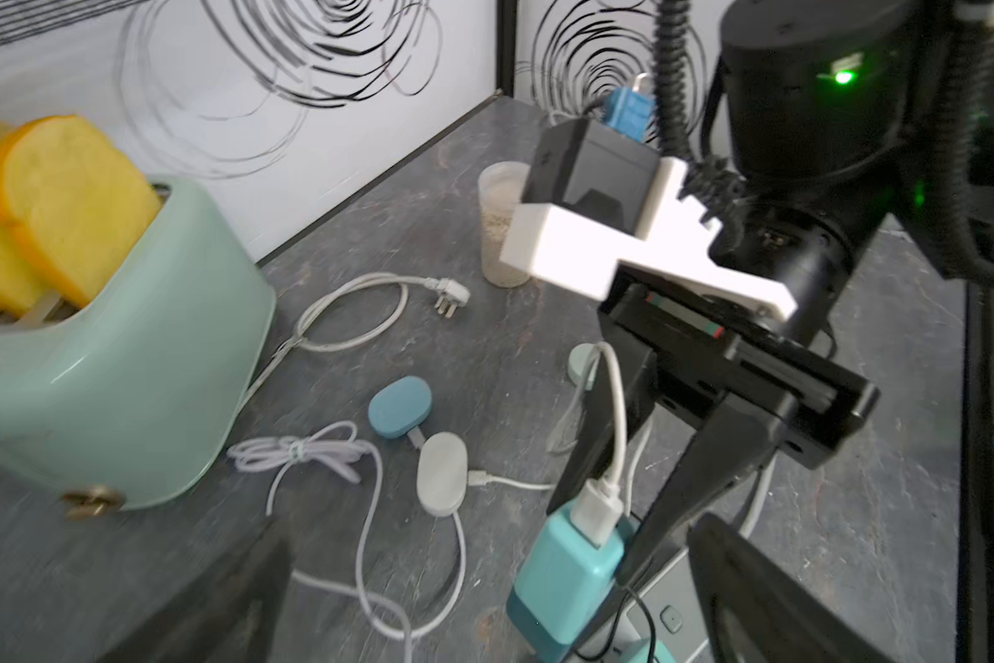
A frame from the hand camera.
From the viewpoint of this photo, the grey case located at (442, 474) is 34.9 cm away.
Side to side, the width of the blue case located at (400, 407) is about 5.9 cm.
Along the camera's viewing axis, the white USB plug located at (595, 508) is 15.0 cm out.
Along the camera's viewing axis, the blue case located at (400, 407) is 38.8 cm out.
